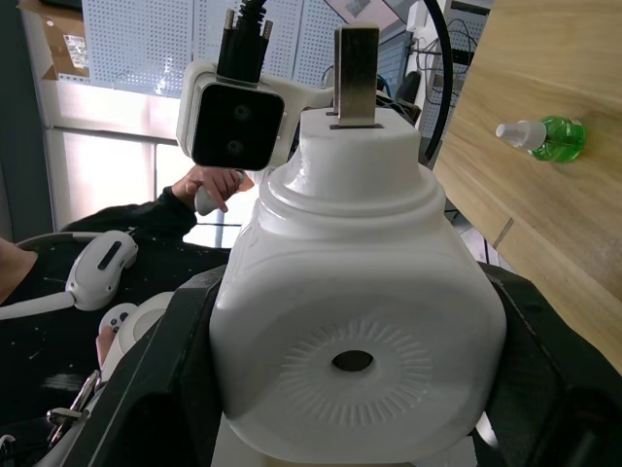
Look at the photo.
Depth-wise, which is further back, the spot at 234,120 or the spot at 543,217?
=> The spot at 543,217, it's more distant.
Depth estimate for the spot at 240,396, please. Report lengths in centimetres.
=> Its depth is about 7.5 cm.
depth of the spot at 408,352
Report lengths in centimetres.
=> About 7.1 cm from the camera.
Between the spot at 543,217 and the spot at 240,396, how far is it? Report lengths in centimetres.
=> Best guess: 46.7 cm.
